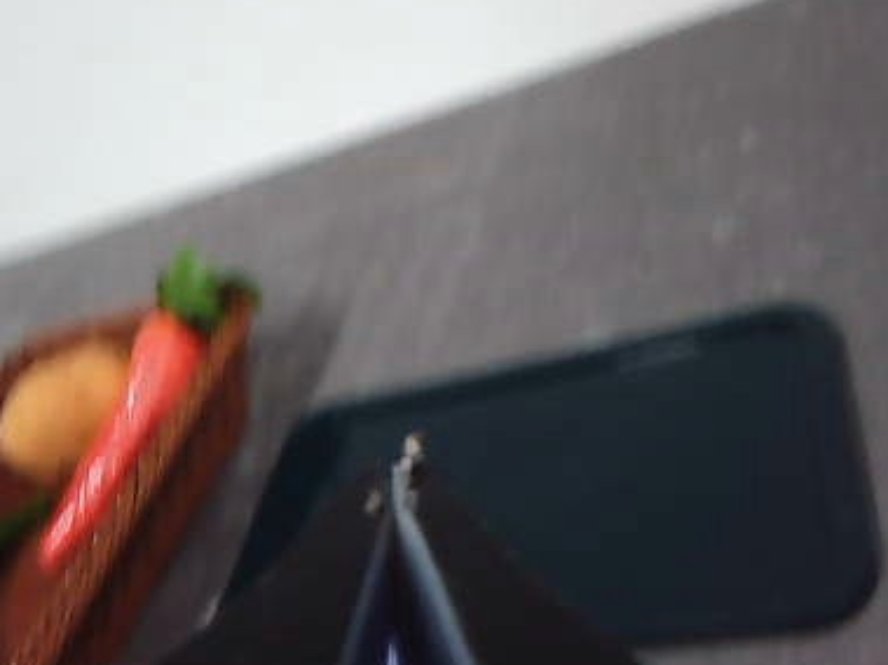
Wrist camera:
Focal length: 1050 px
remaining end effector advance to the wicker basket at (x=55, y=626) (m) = 0.24
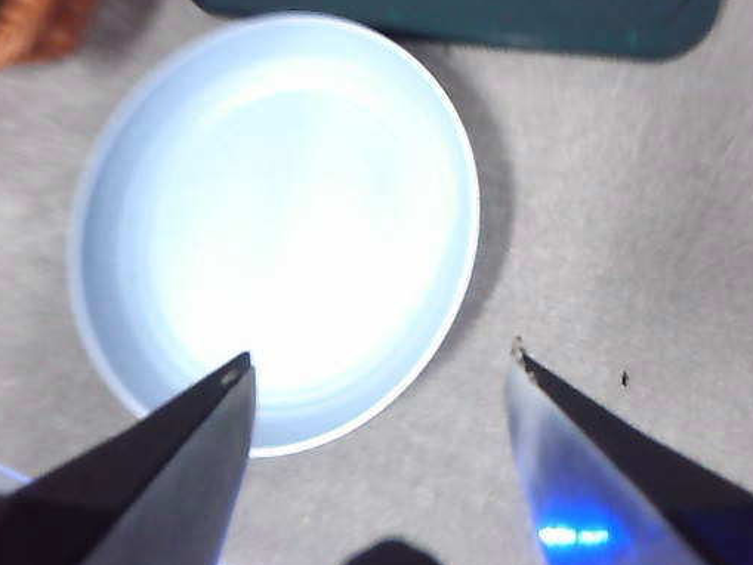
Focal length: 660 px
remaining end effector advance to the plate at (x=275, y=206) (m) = 0.21
